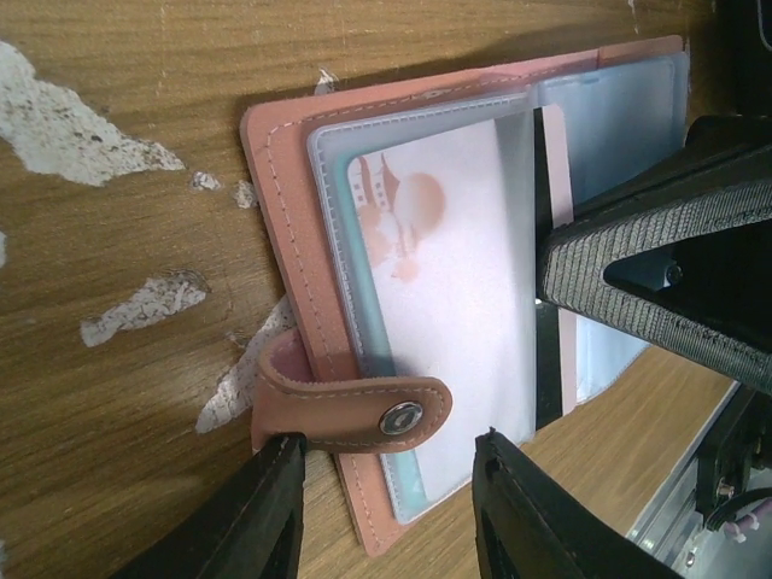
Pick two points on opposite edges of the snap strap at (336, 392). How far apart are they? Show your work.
Actual size ≈ 4.1 cm
Opposite edges: (256, 389), (451, 398)
Apparent size = √((451 - 256)² + (398 - 389)²) = 195 px
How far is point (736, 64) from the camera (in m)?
0.24
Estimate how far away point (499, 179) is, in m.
0.11
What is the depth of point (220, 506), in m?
0.07
